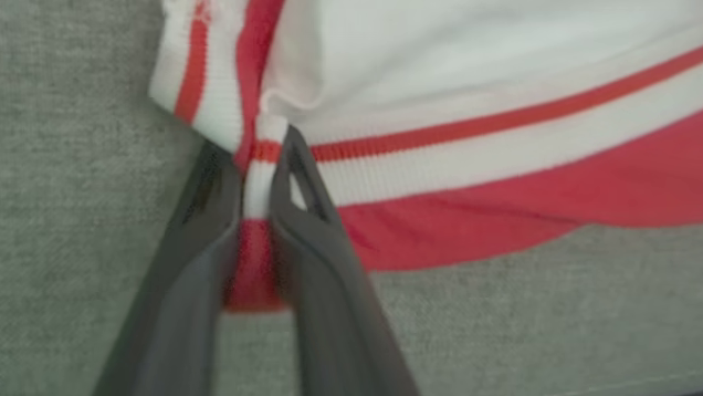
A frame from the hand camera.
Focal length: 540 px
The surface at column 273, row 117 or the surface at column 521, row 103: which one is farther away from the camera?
The surface at column 521, row 103
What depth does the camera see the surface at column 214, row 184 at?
8.7cm
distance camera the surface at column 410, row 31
10.2cm
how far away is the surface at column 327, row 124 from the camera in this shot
10.5cm
